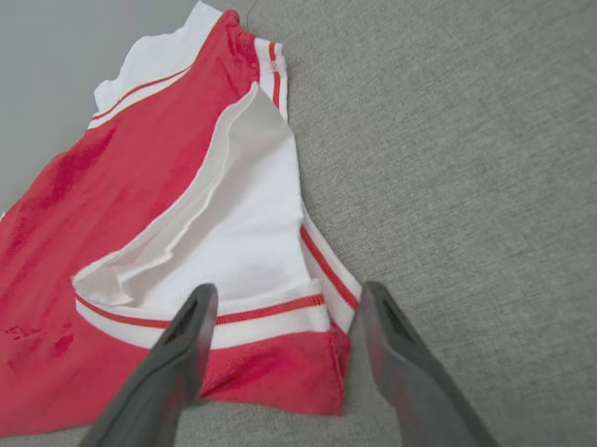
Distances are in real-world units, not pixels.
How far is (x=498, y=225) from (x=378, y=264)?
3.9 cm

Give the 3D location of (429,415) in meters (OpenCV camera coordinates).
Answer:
(0.025, 0.037, 0.069)

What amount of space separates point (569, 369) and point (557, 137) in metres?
0.068

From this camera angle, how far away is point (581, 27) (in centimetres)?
12.0

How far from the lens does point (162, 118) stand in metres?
0.233

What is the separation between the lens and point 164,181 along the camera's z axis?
0.202 metres

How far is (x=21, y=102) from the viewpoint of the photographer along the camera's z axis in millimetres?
671

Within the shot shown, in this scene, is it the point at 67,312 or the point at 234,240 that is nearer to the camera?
the point at 234,240

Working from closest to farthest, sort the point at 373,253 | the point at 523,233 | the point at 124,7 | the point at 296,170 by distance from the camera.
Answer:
the point at 523,233 < the point at 373,253 < the point at 296,170 < the point at 124,7

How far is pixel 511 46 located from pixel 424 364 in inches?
4.67

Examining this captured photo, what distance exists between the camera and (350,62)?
0.173 meters

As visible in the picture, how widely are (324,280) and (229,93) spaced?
0.124m

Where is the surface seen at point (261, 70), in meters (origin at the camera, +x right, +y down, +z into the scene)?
(-0.020, -0.082, 0.194)

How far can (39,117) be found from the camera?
702 mm

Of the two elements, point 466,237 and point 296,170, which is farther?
point 296,170

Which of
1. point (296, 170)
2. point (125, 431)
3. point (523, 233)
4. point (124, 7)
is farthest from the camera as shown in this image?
point (124, 7)

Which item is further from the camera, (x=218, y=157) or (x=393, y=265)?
(x=218, y=157)

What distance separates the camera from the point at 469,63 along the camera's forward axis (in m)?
0.138

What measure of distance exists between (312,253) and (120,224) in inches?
5.40

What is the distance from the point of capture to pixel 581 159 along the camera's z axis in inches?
4.22

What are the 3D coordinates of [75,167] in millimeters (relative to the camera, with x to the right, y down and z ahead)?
(-178, -45, 279)

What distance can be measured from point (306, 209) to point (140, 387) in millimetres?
96

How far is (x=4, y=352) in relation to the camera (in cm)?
22.5
